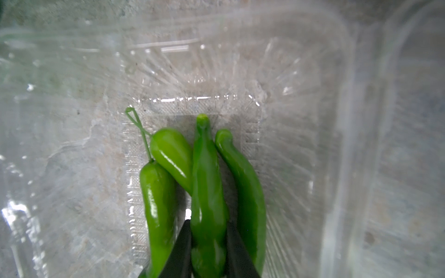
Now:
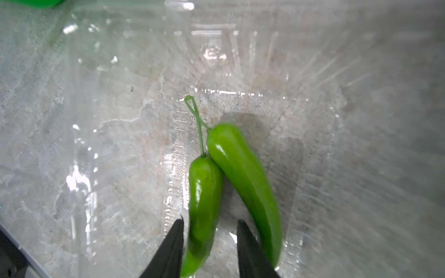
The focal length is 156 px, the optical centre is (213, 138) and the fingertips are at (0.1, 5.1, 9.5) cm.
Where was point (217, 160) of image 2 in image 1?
[161, 163]
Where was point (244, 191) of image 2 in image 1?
[188, 188]
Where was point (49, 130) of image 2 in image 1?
out of view
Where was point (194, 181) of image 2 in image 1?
[146, 186]
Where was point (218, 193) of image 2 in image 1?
[169, 193]
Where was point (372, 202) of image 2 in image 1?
[301, 176]
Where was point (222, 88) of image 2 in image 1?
[163, 98]
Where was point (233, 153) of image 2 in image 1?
[174, 154]
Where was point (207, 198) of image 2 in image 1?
[158, 200]
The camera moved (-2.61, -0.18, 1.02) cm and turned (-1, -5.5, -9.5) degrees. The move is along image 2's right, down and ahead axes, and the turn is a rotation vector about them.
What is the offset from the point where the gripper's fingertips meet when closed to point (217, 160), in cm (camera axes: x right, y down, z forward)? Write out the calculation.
In image 1: (161, 163)
Lens distortion: small
Without the rotation = (161, 163) rotated by (1, 5.5, 9.5) degrees = (174, 152)
Shift in x = 174 − 217 = -43 px
Pixels from centre = 174 − 213 = -39 px
Depth = (focal length × move right − pixels from centre × move ahead) ÷ shift = (156 × (-2.61) − (-39) × 1.02) ÷ (-43) = (-407.16 − (-39.78)) ÷ (-43) = -367.38 ÷ (-43) = 8.5 cm
Right of the camera = (x − centre x) × depth ÷ focal length = (217 − 213) × 8.5 ÷ 156 = 0.2 cm
Down from the camera = (y − centre y) × depth ÷ focal length = (160 − 138) × 8.5 ÷ 156 = 1.2 cm
Offset = (right, down, depth) − fingertips = (0.2, 1.2, 8.5) − (0.1, 5.1, 9.5) = (0.1, -3.9, -1.0) cm
Between the fingers? no
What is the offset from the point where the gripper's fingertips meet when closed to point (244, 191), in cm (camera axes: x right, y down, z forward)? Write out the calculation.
In image 1: (188, 188)
Lens distortion: small
Without the rotation = (188, 188) rotated by (1, 5.5, 9.5) degrees = (196, 181)
Shift in x = 196 − 244 = -48 px
Pixels from centre = 196 − 213 = -17 px
Depth = (focal length × move right − pixels from centre × move ahead) ÷ shift = (156 × (-2.61) − (-17) × 1.02) ÷ (-48) = (-407.16 − (-17.34)) ÷ (-48) = -389.82 ÷ (-48) = 8.1 cm
Right of the camera ≈ 1.6 cm
Down from the camera ≈ 2.6 cm
Offset = (right, down, depth) − fingertips = (1.6, 2.6, 8.1) − (0.1, 5.1, 9.5) = (1.5, -2.5, -1.4) cm
Between the fingers? no
